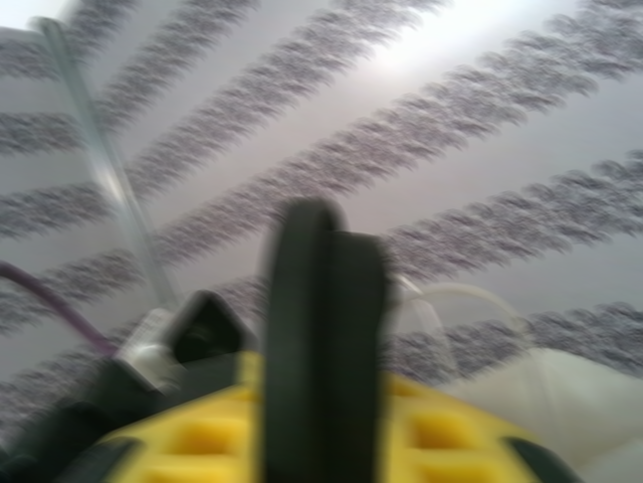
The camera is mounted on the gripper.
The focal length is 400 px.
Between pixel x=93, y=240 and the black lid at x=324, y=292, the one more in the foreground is the black lid at x=324, y=292.
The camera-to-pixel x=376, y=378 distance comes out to 2.6 in.
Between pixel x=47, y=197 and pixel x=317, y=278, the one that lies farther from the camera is pixel x=47, y=197.
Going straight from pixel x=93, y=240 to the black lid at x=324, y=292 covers 30.0 in.
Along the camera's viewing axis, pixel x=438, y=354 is 19.7 in out.
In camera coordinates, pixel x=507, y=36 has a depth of 14.5 in.
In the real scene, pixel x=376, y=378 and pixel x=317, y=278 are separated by 0.8 in, point to point.
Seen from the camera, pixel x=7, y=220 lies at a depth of 24.3 in.
